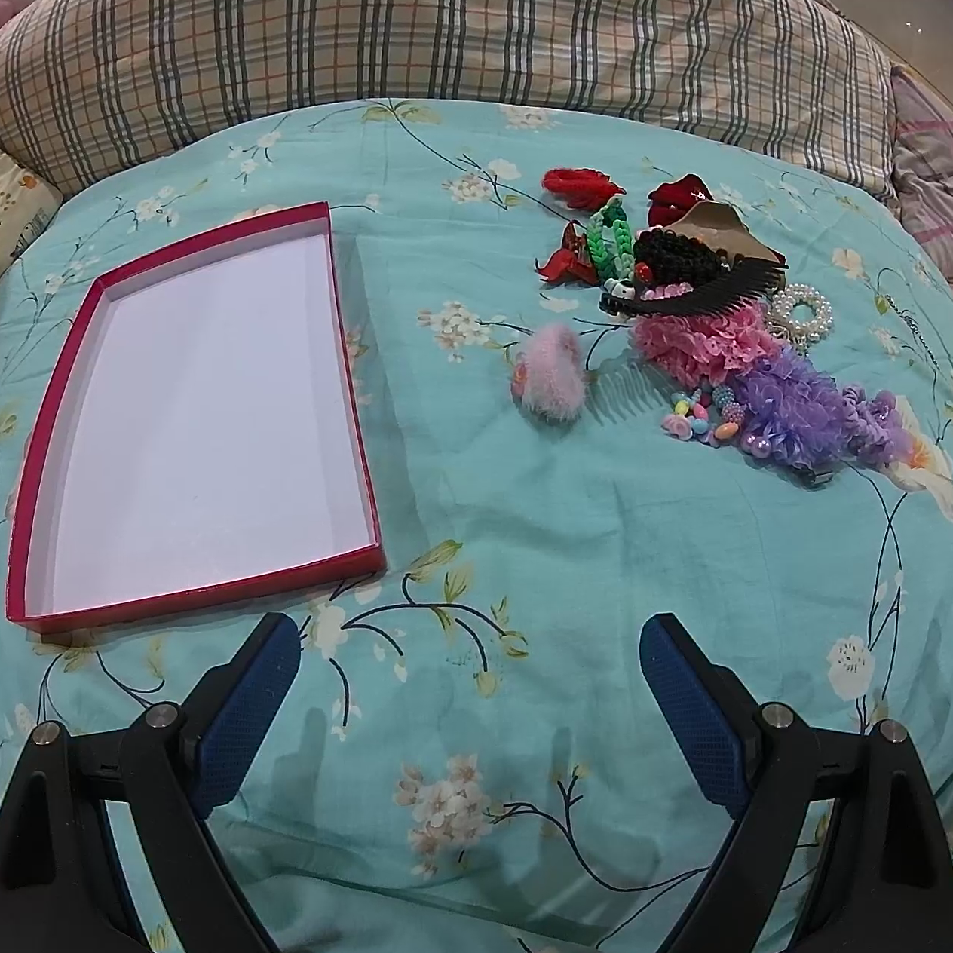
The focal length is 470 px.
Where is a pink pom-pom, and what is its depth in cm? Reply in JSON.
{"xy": [547, 382], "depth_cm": 22.9}
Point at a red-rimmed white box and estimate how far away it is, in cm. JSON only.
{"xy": [195, 467], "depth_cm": 22.0}
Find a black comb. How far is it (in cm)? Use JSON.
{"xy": [752, 277], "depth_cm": 22.6}
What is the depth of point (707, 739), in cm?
7.1
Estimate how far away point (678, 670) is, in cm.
8.7
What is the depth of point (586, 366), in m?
0.266
